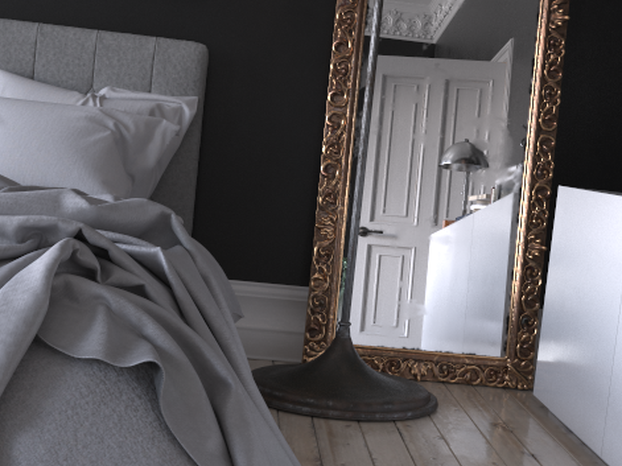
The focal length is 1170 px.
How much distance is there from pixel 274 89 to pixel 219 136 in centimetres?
30

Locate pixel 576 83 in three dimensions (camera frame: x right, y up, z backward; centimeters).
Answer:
(116, 65, -505)

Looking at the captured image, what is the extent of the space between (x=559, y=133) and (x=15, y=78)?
7.43 feet

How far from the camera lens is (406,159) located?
490 cm

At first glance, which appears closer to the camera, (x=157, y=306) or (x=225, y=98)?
(x=157, y=306)

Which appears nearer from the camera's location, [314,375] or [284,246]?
[314,375]

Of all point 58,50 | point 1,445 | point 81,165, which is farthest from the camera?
point 58,50

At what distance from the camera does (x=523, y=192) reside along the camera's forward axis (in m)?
4.92

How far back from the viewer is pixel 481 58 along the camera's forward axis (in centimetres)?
492

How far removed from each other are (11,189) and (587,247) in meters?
1.94

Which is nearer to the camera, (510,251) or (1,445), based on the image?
(1,445)

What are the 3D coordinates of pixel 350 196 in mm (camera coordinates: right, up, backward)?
(167, 154, -4890)

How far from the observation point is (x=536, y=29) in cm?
494

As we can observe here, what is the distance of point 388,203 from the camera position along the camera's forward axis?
4.90 m

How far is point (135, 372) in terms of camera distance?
7.64 ft

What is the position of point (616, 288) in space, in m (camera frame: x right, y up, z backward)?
(0.98, -0.18, -3.71)

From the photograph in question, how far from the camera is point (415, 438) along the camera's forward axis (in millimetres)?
3895

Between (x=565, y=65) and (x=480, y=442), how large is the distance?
6.23 feet

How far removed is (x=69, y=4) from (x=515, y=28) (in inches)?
72.9

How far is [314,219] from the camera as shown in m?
5.04

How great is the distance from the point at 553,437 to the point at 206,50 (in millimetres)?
2081

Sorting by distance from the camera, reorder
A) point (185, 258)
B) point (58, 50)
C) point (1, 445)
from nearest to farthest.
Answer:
point (1, 445) < point (185, 258) < point (58, 50)

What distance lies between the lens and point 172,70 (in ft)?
15.7
